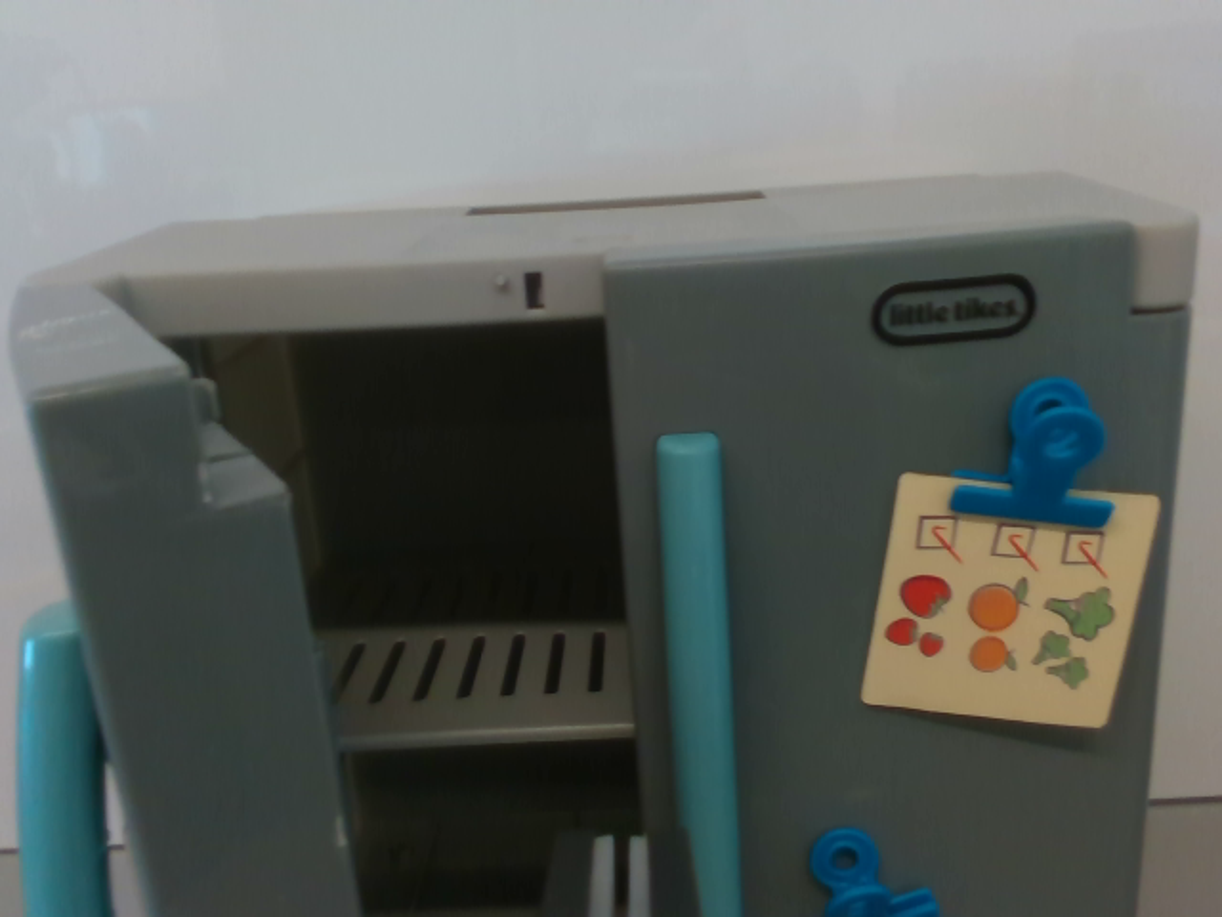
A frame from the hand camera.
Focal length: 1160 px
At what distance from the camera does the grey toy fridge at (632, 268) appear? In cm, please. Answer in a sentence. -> From the viewpoint of this photo, the grey toy fridge at (632, 268) is 32 cm away.
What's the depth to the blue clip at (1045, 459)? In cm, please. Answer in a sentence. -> From the lens, the blue clip at (1045, 459) is about 32 cm away.
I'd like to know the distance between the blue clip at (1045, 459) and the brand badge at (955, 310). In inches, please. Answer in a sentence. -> The direct distance between the blue clip at (1045, 459) and the brand badge at (955, 310) works out to 2 in.
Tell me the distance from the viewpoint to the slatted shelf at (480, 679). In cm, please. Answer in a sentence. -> From where the picture was taken, the slatted shelf at (480, 679) is about 46 cm away.
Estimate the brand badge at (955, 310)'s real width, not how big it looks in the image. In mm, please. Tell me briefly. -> Width-wise, the brand badge at (955, 310) comes in at 16 mm.
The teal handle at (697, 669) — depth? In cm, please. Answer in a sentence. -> The distance from the camera to the teal handle at (697, 669) is 33 cm.
